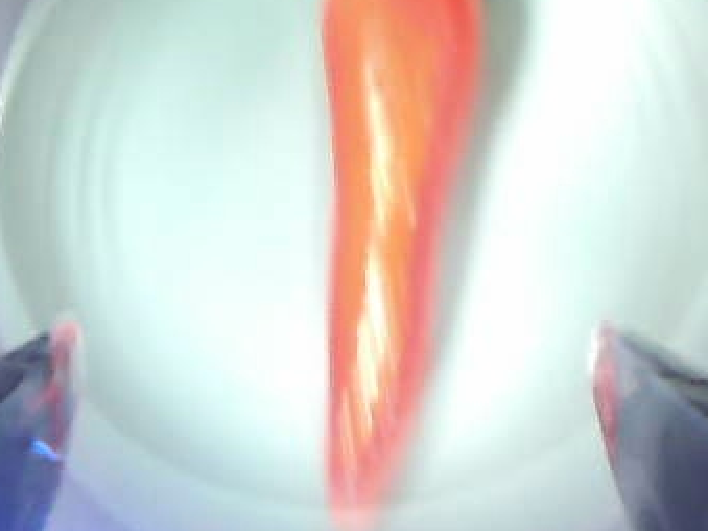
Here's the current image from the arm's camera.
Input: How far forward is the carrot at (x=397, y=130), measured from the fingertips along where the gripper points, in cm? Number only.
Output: 9.7
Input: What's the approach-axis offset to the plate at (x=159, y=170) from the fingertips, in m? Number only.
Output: 0.144
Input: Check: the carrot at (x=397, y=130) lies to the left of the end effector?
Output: no
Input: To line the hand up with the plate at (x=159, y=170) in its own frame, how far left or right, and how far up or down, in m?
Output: left 0.053, down 0.030
